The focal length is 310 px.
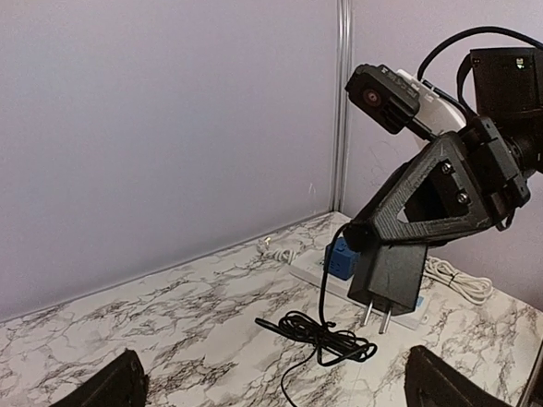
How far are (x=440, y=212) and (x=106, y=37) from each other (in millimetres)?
615

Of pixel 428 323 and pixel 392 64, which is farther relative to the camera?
pixel 392 64

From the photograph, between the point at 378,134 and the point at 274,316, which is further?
the point at 378,134

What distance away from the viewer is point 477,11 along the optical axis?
0.505 m

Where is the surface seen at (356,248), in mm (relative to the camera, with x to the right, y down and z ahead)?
(53, 28, 187)

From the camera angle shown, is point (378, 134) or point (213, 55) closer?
point (213, 55)

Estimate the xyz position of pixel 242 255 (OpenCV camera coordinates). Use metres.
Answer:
(-0.071, 0.126, 0.753)

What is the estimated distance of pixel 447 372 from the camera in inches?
2.74

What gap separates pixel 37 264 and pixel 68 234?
10.1cm

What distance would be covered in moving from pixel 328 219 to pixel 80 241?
0.677 meters

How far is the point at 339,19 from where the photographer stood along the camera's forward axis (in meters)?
0.796

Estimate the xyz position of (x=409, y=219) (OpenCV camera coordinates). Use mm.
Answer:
(96, 11, 203)

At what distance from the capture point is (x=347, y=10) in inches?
30.59

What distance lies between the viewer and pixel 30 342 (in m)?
0.433

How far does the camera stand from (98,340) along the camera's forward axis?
471 millimetres

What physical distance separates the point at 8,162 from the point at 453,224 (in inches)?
26.37

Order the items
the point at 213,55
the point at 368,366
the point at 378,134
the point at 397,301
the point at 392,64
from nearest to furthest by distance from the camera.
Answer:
the point at 397,301 → the point at 368,366 → the point at 213,55 → the point at 392,64 → the point at 378,134

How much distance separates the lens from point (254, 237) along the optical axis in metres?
0.857

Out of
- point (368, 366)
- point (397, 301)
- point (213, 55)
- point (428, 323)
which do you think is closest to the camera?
point (397, 301)

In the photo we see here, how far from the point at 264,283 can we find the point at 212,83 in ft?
1.485

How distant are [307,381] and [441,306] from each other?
13.01 inches

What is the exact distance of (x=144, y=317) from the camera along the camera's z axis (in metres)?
0.538

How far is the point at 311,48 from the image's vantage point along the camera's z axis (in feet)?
2.558
